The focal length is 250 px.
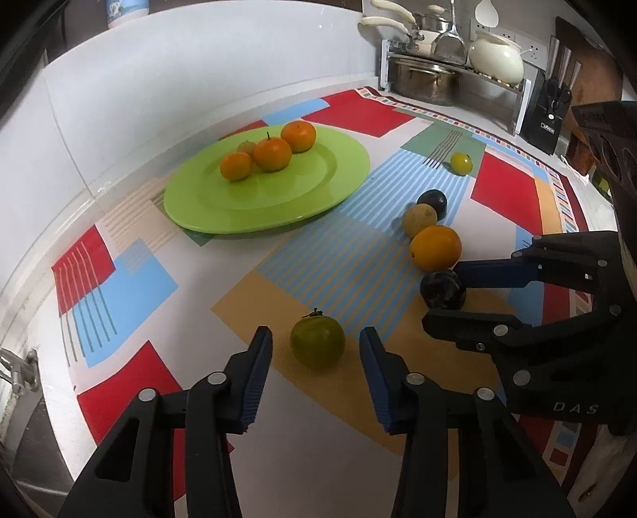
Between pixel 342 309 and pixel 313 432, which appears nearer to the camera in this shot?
pixel 313 432

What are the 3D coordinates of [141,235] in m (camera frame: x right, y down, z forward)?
(-0.181, -0.037, 0.206)

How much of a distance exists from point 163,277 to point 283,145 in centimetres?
17.3

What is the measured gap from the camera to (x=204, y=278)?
0.169 m

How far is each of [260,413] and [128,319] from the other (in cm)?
12.8

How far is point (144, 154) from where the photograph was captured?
0.773 feet

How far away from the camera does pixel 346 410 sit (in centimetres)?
11.2

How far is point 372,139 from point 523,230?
23.1cm

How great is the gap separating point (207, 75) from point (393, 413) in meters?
0.404

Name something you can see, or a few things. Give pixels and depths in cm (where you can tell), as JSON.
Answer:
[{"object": "pot rack", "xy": [522, 106]}, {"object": "green fruit", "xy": [317, 346], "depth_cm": 11.4}, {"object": "knife block", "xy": [551, 116]}]

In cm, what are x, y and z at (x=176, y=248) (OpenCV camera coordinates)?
(-12.3, -2.0, 19.1)

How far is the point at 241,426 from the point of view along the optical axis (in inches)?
2.47

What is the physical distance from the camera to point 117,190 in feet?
0.719

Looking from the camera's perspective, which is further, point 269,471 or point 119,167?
point 119,167

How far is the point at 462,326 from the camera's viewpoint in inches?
4.02

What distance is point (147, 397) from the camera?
0.061 metres

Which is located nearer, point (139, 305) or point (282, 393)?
point (282, 393)

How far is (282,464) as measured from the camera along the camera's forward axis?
0.311 ft
